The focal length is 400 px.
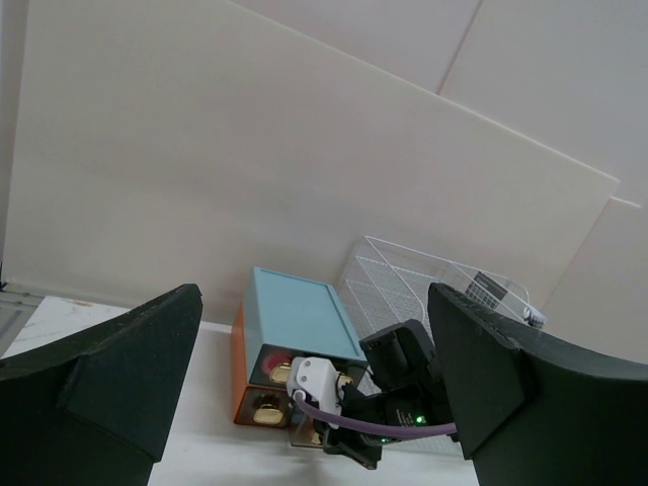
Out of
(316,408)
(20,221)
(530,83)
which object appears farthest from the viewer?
(530,83)

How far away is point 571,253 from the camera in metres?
0.972

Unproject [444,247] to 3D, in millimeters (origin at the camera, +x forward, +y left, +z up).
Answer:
(875, -260, 2)

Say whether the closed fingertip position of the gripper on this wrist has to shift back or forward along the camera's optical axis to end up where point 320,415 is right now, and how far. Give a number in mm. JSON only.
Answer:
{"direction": "forward", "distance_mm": 275}

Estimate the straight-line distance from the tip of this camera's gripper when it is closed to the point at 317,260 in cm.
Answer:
66.1

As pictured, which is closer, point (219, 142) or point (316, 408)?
point (316, 408)

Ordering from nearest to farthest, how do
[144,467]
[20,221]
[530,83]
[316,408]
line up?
[144,467] < [316,408] < [20,221] < [530,83]

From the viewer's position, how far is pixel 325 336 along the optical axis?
592 millimetres

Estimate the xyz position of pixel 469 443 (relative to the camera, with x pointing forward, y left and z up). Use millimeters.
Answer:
(105, -38, -52)

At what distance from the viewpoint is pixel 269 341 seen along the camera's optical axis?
52.9cm

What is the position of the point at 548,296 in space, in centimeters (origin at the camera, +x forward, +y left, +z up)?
(101.1, -56.9, -12.2)

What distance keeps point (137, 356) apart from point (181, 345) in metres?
0.030

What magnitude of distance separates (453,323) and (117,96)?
66.6 cm

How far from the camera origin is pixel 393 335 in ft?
1.414

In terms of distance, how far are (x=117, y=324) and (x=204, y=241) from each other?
0.659 meters

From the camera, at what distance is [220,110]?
0.655 meters

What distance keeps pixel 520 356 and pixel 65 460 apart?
0.090m

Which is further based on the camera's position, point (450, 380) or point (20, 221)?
point (20, 221)

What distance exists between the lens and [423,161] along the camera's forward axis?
0.779 meters

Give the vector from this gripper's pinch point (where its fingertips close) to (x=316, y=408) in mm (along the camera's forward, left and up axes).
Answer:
(289, 6, -161)

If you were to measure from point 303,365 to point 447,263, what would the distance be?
52.7cm

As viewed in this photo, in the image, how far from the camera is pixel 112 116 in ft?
2.037

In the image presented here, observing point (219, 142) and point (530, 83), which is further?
point (530, 83)

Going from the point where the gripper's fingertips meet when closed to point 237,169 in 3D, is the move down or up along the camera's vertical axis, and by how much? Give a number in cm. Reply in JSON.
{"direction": "up", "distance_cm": 15.6}

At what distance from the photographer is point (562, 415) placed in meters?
0.063

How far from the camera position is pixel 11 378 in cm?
6.3

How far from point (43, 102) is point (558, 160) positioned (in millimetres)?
967
